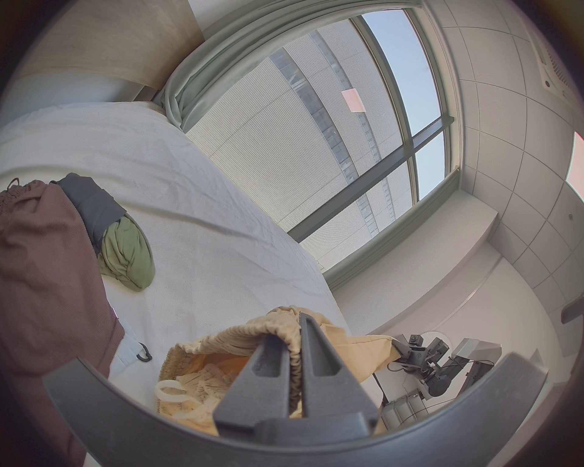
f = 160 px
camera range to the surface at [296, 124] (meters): 1.03
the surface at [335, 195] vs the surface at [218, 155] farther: surface at [335, 195]
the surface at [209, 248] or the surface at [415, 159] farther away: surface at [415, 159]
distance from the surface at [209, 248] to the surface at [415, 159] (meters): 2.13
